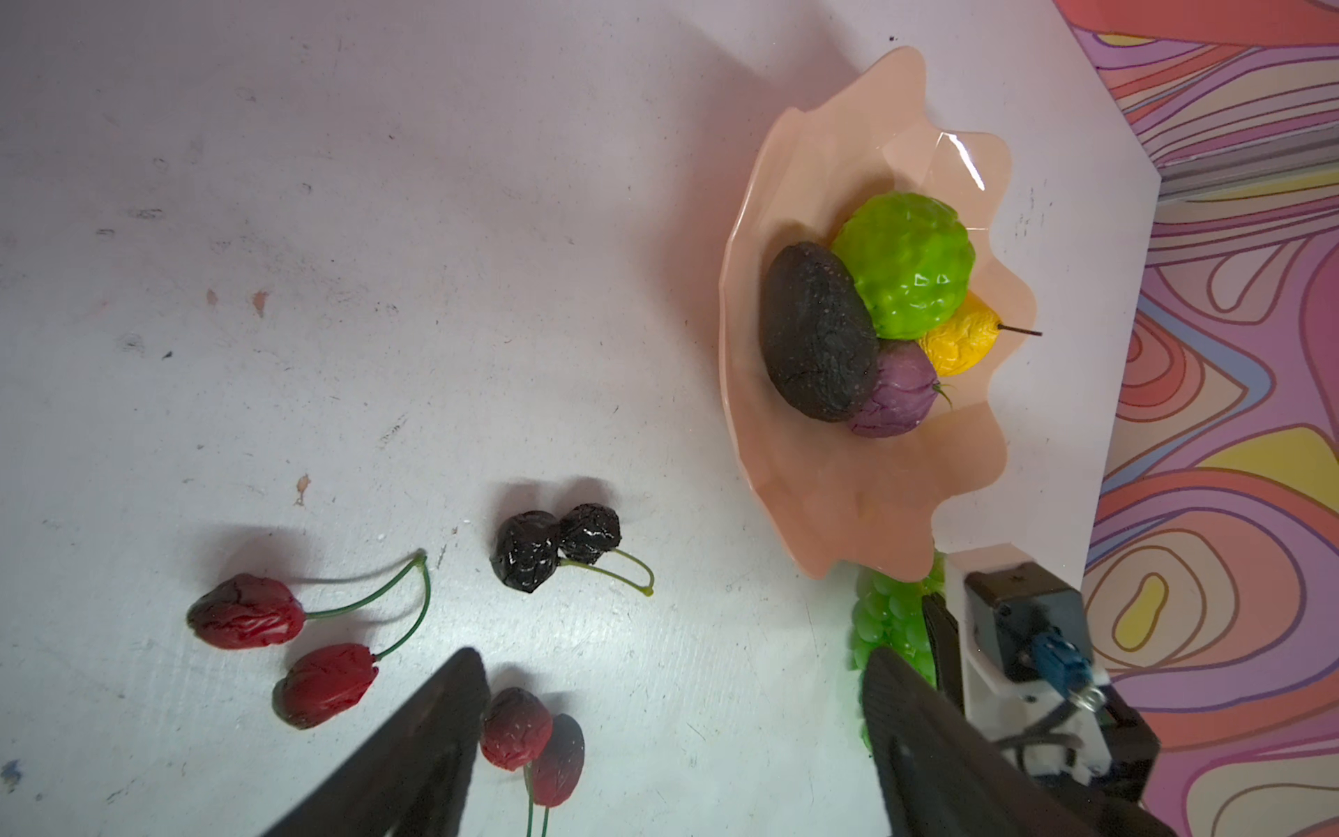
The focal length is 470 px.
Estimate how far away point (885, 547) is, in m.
0.27
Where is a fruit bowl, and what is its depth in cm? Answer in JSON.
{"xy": [848, 492], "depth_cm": 28.8}
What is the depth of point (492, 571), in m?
0.21
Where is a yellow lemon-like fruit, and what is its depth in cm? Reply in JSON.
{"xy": [955, 344], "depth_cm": 27.7}
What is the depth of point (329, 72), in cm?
16.6
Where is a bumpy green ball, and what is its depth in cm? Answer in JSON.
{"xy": [904, 248], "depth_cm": 23.5}
